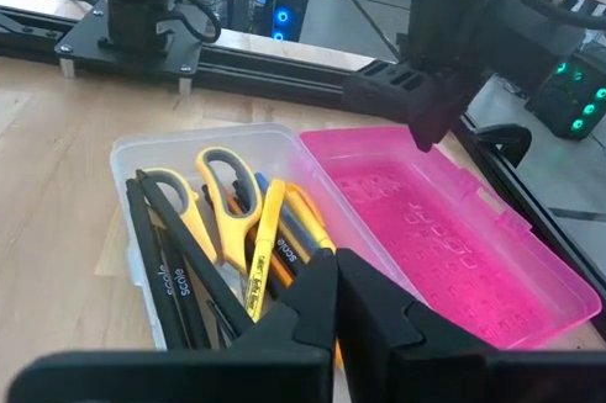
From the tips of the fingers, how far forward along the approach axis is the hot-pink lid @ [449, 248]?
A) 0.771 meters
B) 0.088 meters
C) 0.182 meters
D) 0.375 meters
C
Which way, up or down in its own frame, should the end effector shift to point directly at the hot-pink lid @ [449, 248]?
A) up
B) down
B
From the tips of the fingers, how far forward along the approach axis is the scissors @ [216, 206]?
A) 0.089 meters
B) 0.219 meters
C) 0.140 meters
C
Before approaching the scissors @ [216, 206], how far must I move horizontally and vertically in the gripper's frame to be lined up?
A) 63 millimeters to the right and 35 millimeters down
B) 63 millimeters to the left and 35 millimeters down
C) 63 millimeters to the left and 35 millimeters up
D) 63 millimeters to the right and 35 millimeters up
B
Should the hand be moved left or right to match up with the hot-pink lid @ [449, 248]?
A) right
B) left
A
